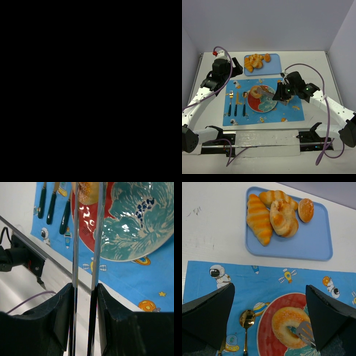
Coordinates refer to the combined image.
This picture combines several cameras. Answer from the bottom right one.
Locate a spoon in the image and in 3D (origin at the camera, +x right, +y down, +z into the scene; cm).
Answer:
(247,320), at (-5.3, 12.5, 34.6)

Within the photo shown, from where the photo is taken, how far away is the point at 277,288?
0.404m

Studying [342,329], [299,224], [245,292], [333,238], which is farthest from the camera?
[333,238]

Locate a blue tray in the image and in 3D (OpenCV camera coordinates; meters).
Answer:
(315,240), at (0.163, -0.100, 0.488)

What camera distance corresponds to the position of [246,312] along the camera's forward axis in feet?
1.147

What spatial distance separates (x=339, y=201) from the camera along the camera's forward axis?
1.847ft

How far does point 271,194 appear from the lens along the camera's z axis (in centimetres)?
42.7

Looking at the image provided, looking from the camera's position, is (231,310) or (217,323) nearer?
(217,323)

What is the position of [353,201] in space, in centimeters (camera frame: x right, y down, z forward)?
(34.5, -27.4, 56.0)

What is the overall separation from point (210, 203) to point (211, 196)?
0.023 m

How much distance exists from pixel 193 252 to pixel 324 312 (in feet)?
1.146

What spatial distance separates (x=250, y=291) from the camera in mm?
379

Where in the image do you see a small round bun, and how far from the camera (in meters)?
[306,210], 0.453 meters

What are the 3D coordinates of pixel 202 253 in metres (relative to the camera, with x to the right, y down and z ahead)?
(-0.167, -0.040, 0.363)

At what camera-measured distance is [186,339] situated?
2.59 inches

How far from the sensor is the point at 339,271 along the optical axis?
49.8 cm

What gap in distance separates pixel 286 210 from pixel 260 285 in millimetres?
226

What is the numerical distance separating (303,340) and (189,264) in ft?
1.040

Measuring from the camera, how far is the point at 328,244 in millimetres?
504

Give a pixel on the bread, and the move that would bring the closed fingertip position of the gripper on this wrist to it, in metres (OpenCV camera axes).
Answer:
[286,321], offset (0.041, 0.103, 0.175)

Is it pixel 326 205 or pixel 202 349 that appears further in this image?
pixel 326 205
